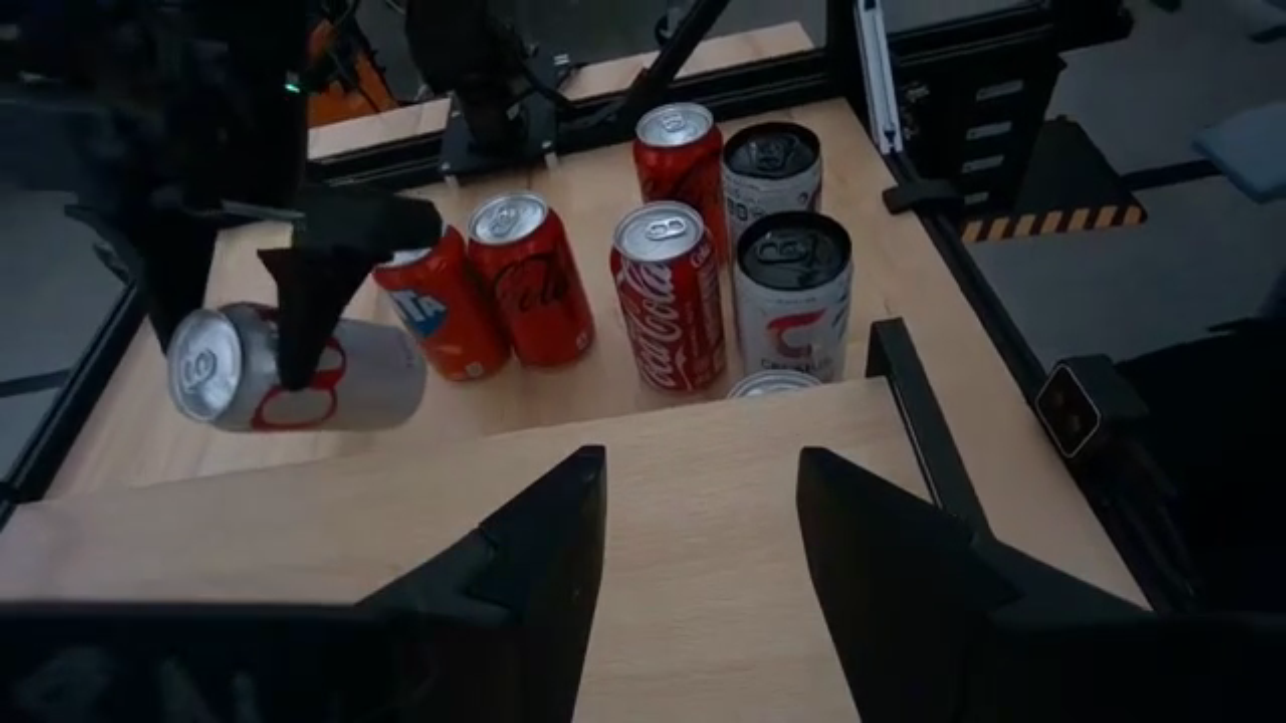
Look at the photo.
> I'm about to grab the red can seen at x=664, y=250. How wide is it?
My estimate is 60 millimetres.
